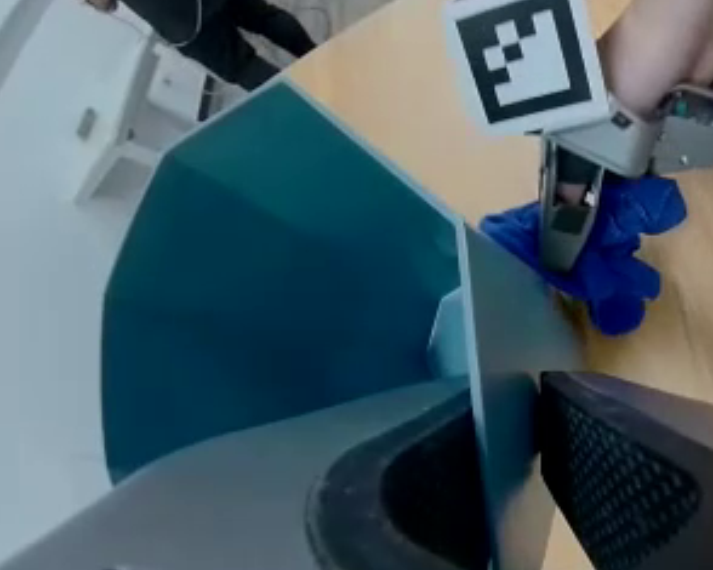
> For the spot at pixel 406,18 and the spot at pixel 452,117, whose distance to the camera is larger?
The spot at pixel 406,18.
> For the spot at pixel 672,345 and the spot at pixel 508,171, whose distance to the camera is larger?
The spot at pixel 508,171.
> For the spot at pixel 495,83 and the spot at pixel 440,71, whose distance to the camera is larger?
The spot at pixel 440,71.
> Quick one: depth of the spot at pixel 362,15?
73.0 inches.
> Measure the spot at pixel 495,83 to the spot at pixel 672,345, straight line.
11.6 inches.
